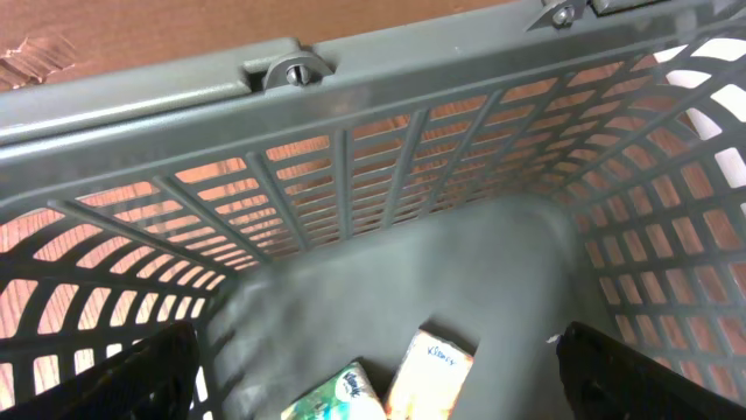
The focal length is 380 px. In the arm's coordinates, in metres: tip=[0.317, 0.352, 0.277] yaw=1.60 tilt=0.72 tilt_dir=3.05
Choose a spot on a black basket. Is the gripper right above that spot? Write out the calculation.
Black basket: pixel (349, 175)
Where the gripper would land: (343, 318)
Offset right in the picture ≈ -0.004 m
Offset up in the picture ≈ 0.078 m
Picture right, in the arm's axes = (cos(yaw), sin(yaw)) = (cos(1.60), sin(1.60)) = (-0.029, 1.000)
Picture up, in the arm's axes = (-sin(yaw), cos(yaw)) = (-1.000, -0.029)
Move = offset right × picture right + offset up × picture up = -0.004 × (-0.029, 1.000) + 0.078 × (-1.000, -0.029) = (-0.078, -0.006) m
Target = tip + move = (0.317, 0.352) + (-0.078, -0.006) = (0.239, 0.346) m
Length of the move = √((-0.078)² + (-0.006)²) = 0.078 m
Lined up (within 0.02 m)? 0.078 ≥ 0.02, so no
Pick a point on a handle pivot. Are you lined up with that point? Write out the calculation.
Handle pivot: pixel (287, 71)
Where the gripper would land: (343, 318)
Offset right in the picture ≈ -0.027 m
Offset up in the picture ≈ 0.080 m
Picture right, in the arm's axes = (cos(yaw), sin(yaw)) = (cos(1.60), sin(1.60)) = (-0.029, 1.000)
Picture up, in the arm's axes = (-sin(yaw), cos(yaw)) = (-1.000, -0.029)
Move = offset right × picture right + offset up × picture up = -0.027 × (-0.029, 1.000) + 0.080 × (-1.000, -0.029) = (-0.079, -0.029) m
Target = tip + move = (0.317, 0.352) + (-0.079, -0.029) = (0.238, 0.323) m
Length of the move = √((-0.079)² + (-0.029)²) = 0.084 m
Lined up (within 0.02 m)? 0.084 ≥ 0.02, so no
